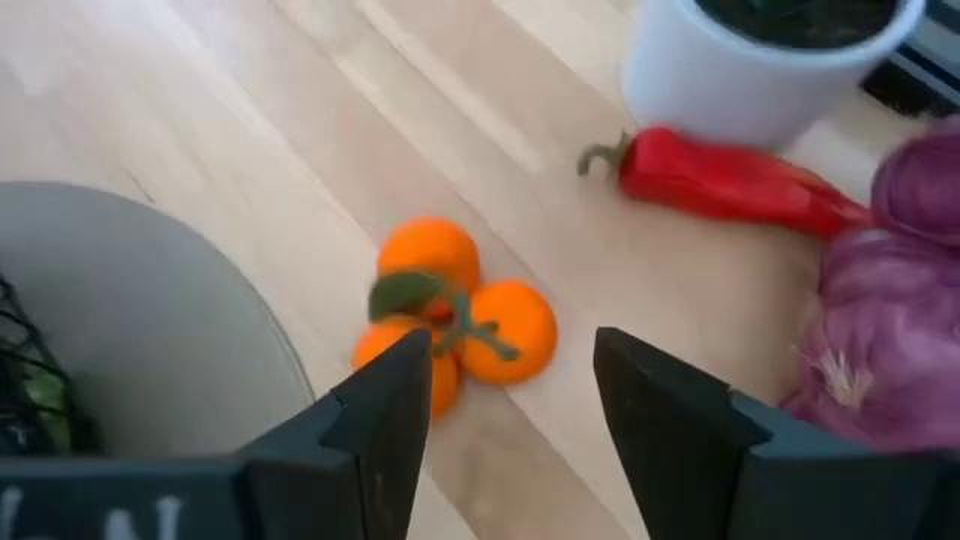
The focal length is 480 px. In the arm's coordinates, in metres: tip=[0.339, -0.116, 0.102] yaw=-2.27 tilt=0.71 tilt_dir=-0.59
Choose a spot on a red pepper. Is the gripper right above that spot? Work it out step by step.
Red pepper: pixel (717, 182)
Going straight down, the gripper lands at: (527, 396)
Gap right in the image ≈ 0.091 m
Gap up in the image ≈ 0.092 m
Image right, in the arm's axes = (cos(yaw), sin(yaw)) = (cos(-2.27), sin(-2.27)) = (-0.644, -0.765)
Image up, in the arm's axes = (-sin(yaw), cos(yaw)) = (0.765, -0.644)
Move = gap right × image right + gap up × image up = 0.091 × (-0.644, -0.765) + 0.092 × (0.765, -0.644) = (0.012, -0.129) m
Goal = tip + move = (0.339, -0.116) + (0.012, -0.129) = (0.351, -0.245) m
Distance to move = √(0.012² + (-0.129)²) = 0.130 m
Lined up (within 0.02 m)? 0.130 ≥ 0.02, so no
